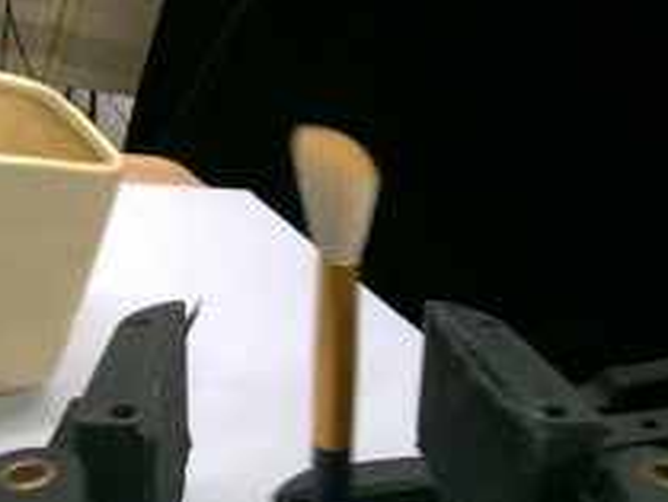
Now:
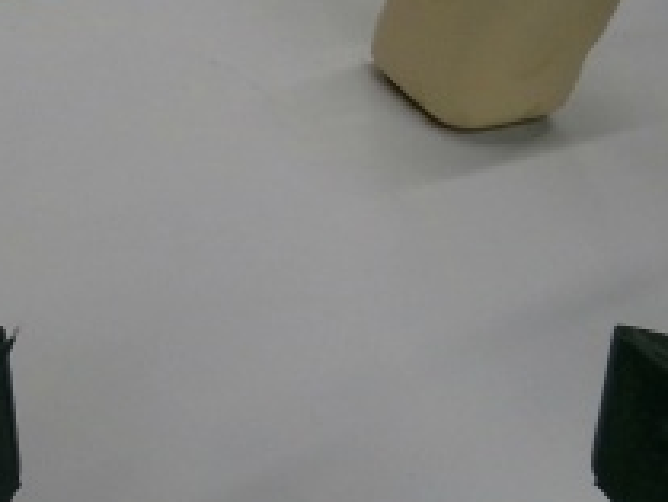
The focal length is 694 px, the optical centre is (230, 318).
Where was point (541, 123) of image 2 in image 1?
[25, 394]
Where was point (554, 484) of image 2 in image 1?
out of view
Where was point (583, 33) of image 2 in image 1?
[40, 309]
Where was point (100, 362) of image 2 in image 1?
out of view
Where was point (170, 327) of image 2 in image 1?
out of view
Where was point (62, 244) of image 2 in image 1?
out of view
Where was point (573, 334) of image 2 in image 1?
out of view
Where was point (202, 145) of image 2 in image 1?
out of view
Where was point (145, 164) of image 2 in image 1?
out of view
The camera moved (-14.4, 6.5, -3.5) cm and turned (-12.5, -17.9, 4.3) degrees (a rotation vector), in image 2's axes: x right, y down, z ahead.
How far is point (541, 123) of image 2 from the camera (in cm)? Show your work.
In image 1: (25, 394)
Lens distortion: small
Without the rotation = (25, 394) rotated by (12.5, 17.9, -4.3) degrees = (249, 247)
Parallax in x = 249 - 541 = -292 px
Pixels from centre = 249 - 230 = 19 px
Depth = (focal length * move right - pixels from centre * move ahead) / parallax = (694 * (-14.4) - 19 * (-3.5)) / (-292) = (-9993.6 - (-66.5)) / (-292) = -9927.1 / (-292) = 34.0 cm
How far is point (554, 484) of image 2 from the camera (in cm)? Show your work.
In image 1: out of view, so can't triangulate
Estimated depth: about 19.3 cm
